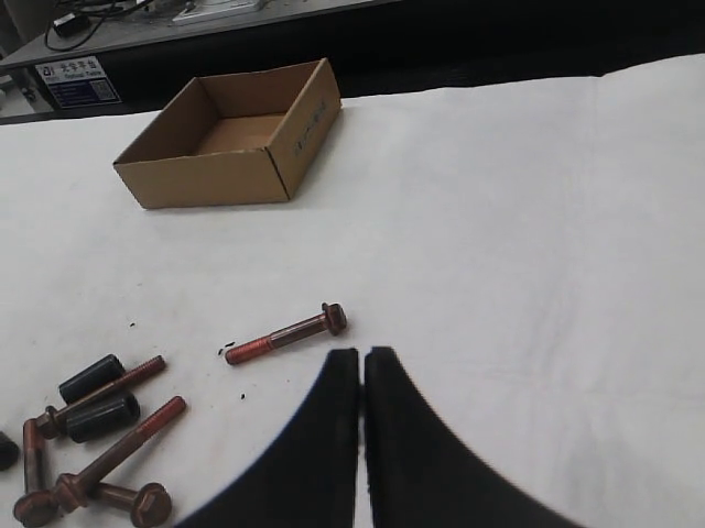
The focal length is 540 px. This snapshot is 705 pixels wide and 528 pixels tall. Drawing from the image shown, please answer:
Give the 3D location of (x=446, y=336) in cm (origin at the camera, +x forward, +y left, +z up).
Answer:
(29.6, -4.8, -5.3)

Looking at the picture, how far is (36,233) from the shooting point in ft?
1.648

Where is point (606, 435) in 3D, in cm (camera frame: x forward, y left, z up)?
(23.5, -10.7, -8.5)

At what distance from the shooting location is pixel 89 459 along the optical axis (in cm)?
29.9

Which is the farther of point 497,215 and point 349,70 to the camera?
point 349,70

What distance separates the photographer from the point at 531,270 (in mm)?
316

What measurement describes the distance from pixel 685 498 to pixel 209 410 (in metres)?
0.228

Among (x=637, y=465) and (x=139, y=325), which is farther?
(x=139, y=325)

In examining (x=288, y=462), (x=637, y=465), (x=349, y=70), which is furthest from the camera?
(x=349, y=70)

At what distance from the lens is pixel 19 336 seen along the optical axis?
39.4 cm

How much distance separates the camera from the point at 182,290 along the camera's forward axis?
1.263ft

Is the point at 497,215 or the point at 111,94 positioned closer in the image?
the point at 497,215

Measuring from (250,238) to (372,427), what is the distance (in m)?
0.332

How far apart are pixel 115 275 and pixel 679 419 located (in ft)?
1.247

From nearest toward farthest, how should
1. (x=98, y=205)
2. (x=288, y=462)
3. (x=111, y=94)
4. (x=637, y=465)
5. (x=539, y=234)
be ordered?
(x=288, y=462) < (x=637, y=465) < (x=539, y=234) < (x=98, y=205) < (x=111, y=94)

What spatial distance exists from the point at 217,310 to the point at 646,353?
0.253 meters

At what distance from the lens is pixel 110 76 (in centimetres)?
73.2

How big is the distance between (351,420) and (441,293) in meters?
0.234

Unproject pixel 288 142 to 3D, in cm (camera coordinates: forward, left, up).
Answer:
(42.9, 5.7, 7.7)

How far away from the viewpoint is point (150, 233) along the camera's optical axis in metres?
0.453

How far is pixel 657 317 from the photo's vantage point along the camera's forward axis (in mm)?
272

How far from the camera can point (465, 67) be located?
21.89 inches

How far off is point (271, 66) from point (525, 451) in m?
0.550
